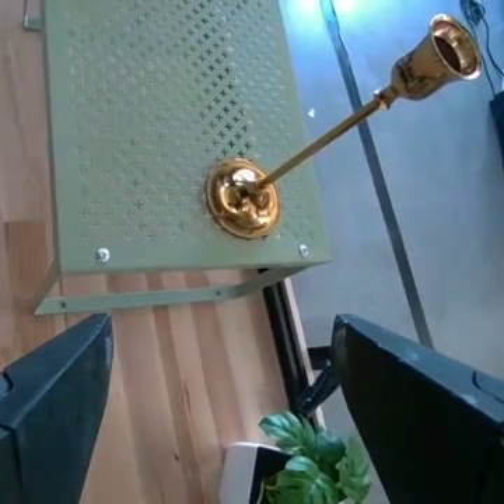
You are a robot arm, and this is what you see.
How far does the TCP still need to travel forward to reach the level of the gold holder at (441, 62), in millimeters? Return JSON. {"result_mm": 119}
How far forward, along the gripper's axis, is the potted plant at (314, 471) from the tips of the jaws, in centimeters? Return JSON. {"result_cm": 18}
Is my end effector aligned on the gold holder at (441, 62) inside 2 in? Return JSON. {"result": false}
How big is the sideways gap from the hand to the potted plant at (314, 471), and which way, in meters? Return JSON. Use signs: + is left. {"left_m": -0.09}
